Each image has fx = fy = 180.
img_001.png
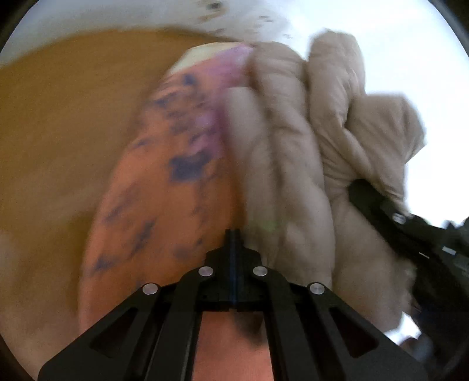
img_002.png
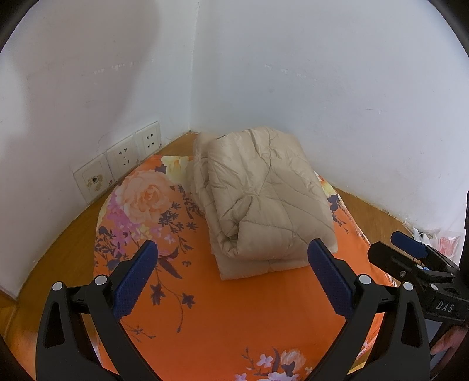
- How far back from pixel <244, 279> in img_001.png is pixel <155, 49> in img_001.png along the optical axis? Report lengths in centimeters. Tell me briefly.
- My estimate is 5.4 cm.
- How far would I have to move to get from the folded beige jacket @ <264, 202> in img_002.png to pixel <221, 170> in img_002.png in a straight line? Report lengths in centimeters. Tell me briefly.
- About 7.8 cm.
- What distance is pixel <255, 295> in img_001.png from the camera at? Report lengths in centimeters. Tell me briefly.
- Depth: 6.6 cm.
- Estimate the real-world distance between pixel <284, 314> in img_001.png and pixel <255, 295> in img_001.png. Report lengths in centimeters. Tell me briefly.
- Looks like 1.7 cm.
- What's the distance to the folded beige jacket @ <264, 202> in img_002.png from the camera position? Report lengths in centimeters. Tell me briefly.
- Somewhere near 23.2 cm.
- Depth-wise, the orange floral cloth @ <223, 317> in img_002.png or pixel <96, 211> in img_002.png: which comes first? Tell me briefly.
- the orange floral cloth @ <223, 317> in img_002.png
